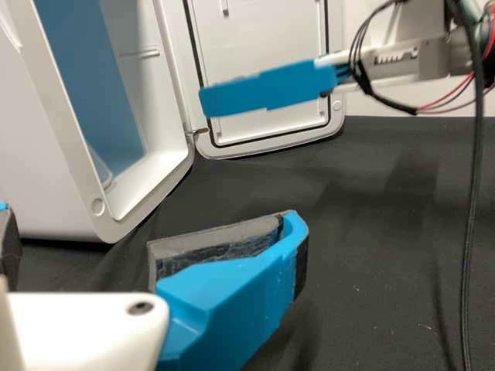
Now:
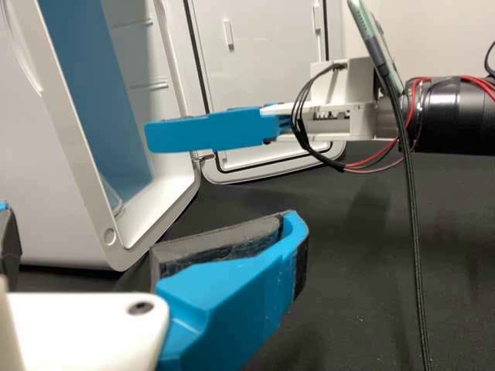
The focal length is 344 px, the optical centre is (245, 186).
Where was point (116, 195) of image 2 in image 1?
[106, 168]
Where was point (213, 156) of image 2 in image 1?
[207, 130]
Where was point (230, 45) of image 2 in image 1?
[225, 10]
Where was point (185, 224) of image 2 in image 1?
[178, 200]
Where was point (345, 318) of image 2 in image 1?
[342, 288]
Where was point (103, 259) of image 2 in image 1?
[92, 230]
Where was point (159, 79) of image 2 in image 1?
[150, 47]
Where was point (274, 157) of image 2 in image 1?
[271, 131]
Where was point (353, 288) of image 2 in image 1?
[351, 259]
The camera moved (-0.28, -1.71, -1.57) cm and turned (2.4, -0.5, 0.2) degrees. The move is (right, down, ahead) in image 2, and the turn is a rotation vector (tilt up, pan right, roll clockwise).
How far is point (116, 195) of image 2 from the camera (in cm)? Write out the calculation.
Same point in image 1: (106, 168)
Lens distortion: small
Corrected for the turn = (106, 168) rotated by (-2.4, 0.5, -0.2) degrees = (110, 183)
Parallax in y = 183 - 195 = -12 px
Pixels from centre = 183 - 186 = -3 px
Depth = (focal length * move down - pixels from centre * move ahead) / parallax = (344 * (-1.71) - (-3) * (-1.57)) / (-12) = (-588.24 - 4.71) / (-12) = -592.95 / (-12) = 49.4 cm
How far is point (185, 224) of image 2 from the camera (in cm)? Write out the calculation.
Same point in image 1: (178, 200)
Lens distortion: small
Corrected for the turn = (178, 200) rotated by (-2.4, 0.5, -0.2) degrees = (181, 215)
Parallax in y = 215 - 224 = -9 px, too small to triangulate
Estimated depth ≈ 50.2 cm
